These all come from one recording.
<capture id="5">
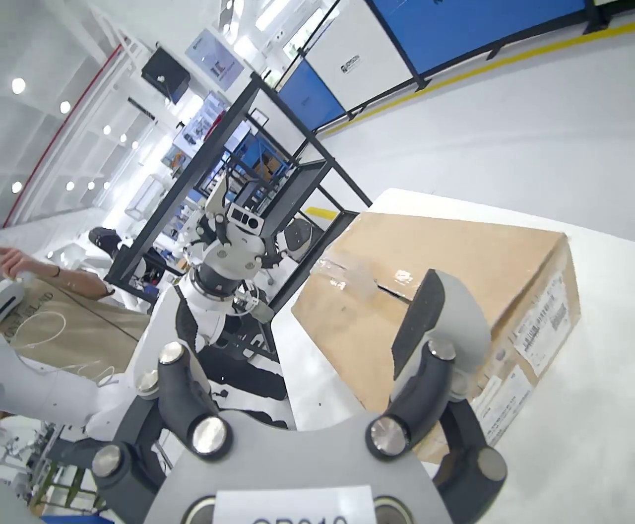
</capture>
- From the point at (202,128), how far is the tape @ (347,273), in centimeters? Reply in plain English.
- About 373.6 centimeters.
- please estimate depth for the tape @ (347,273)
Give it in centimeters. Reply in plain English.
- It's 39.5 centimeters away.
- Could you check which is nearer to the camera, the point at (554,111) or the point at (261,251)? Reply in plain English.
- It looks like the point at (261,251) is nearer.
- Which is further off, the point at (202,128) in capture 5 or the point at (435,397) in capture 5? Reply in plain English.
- the point at (202,128) in capture 5
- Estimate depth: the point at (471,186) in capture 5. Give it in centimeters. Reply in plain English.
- Around 125.8 centimeters.
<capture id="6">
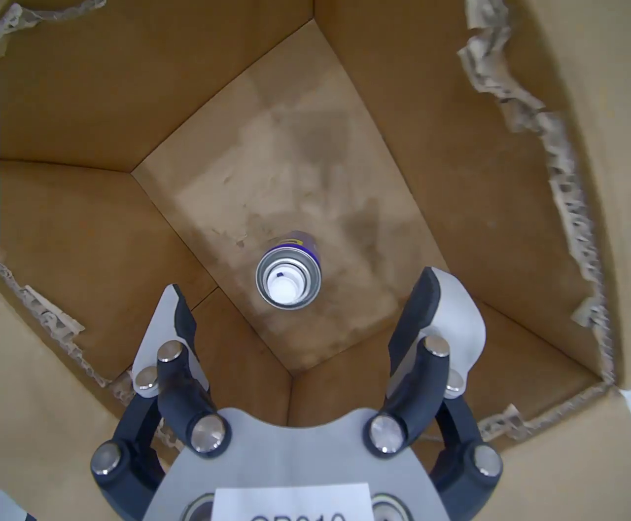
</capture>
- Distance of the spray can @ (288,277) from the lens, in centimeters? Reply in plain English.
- The camera is 14.2 centimeters from the spray can @ (288,277).
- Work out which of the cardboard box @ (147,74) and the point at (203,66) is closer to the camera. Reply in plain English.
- That would be the cardboard box @ (147,74).
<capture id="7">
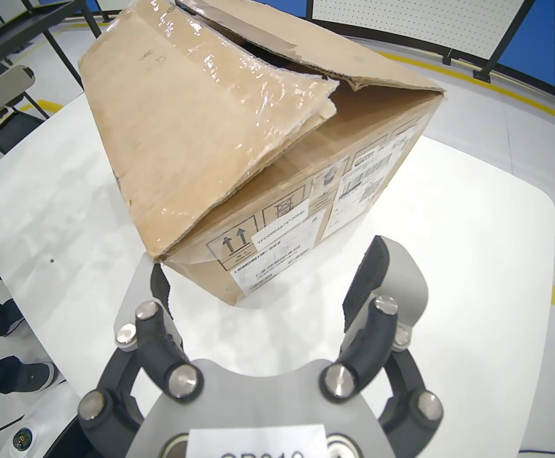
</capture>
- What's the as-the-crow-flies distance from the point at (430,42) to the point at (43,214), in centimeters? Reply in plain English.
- They're about 252.9 centimeters apart.
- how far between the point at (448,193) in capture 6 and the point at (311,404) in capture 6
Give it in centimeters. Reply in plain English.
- Around 23.3 centimeters.
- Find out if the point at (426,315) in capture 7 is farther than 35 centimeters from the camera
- No.
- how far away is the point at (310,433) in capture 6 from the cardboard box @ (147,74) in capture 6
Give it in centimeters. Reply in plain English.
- roughly 20.5 centimeters
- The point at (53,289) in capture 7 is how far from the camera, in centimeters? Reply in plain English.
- 27.3 centimeters.
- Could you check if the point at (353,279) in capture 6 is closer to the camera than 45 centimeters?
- Yes.
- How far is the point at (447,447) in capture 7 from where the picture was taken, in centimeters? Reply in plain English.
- Close to 17.8 centimeters.
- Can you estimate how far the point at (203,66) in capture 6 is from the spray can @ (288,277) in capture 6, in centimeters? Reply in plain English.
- Looks like 16.6 centimeters.
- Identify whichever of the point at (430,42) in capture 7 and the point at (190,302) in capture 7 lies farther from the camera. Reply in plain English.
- That would be the point at (430,42) in capture 7.
